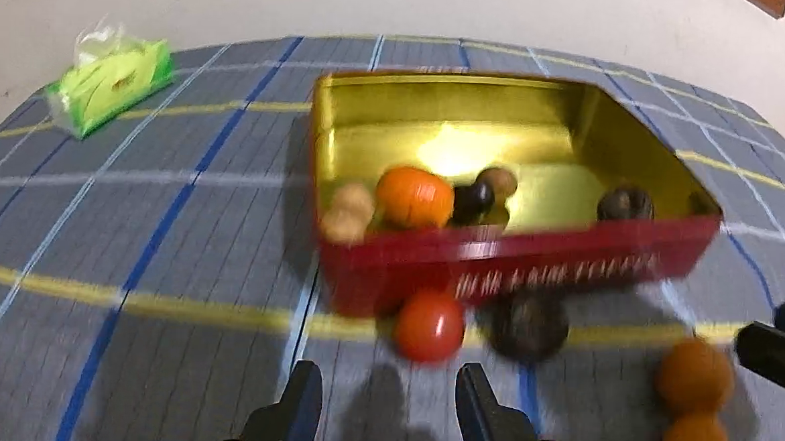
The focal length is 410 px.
object width the red tomato - 3.0 centimeters.
more remote of the green tissue pack and the dark small fruit seen at 472,202 - The green tissue pack.
the dark small fruit seen at 472,202 ↔ the dark wrinkled fruit seen at 623,204 distance - 9.9 centimeters.
